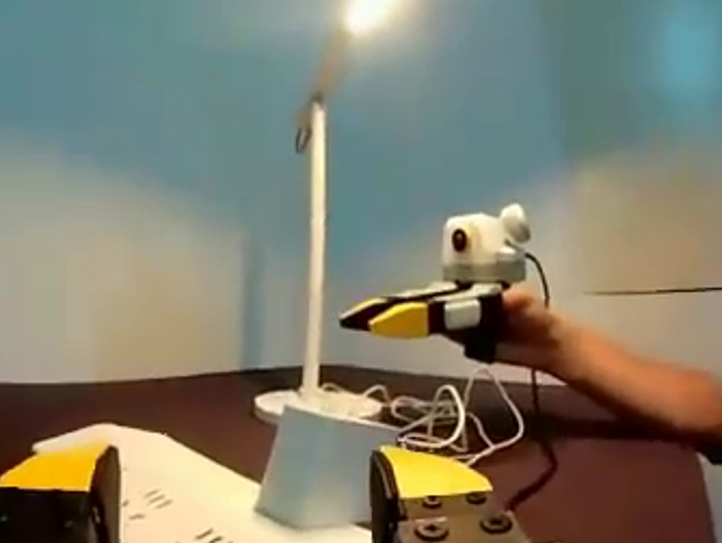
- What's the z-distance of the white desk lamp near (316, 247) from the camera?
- Approx. 56.2 centimetres.
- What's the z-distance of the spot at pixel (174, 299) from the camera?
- Approx. 68.2 centimetres.
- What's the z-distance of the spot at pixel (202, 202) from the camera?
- Approx. 72.8 centimetres.
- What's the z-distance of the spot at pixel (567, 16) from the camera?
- Approx. 71.7 centimetres.
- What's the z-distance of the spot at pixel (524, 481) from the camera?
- Approx. 32.0 centimetres.
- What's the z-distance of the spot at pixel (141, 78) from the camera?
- Approx. 61.8 centimetres.
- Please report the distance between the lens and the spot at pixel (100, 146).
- Approx. 56.6 centimetres.
